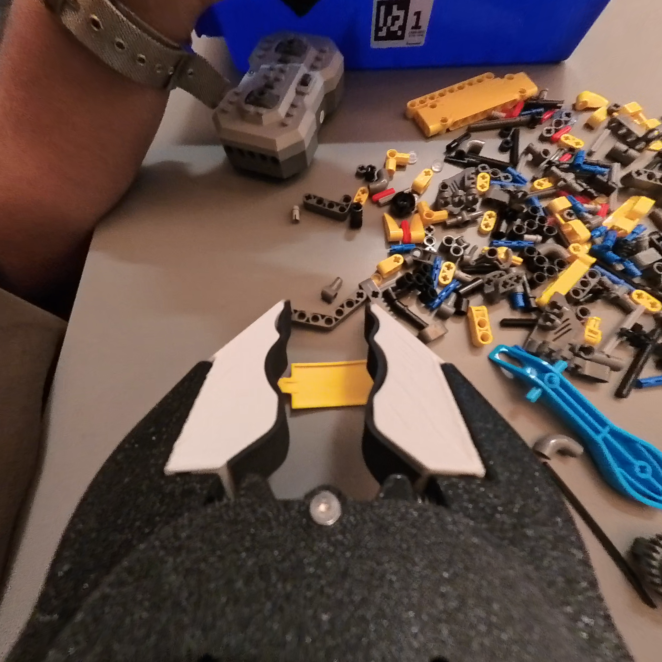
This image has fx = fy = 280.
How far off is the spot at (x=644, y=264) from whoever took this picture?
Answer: 6.4 inches.
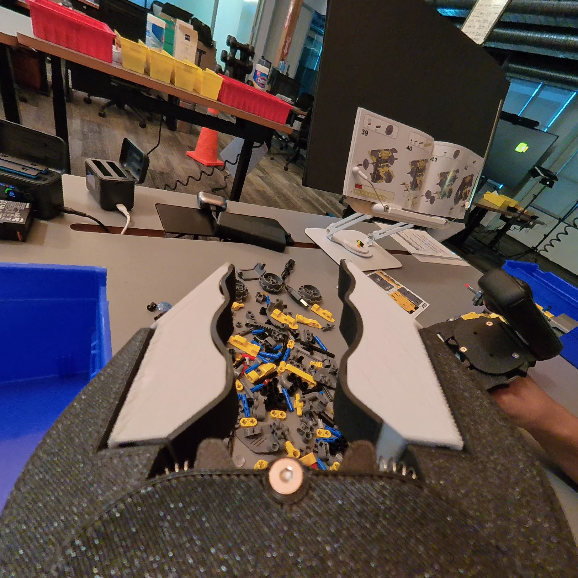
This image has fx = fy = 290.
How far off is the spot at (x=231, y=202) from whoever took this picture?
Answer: 25.2 inches.
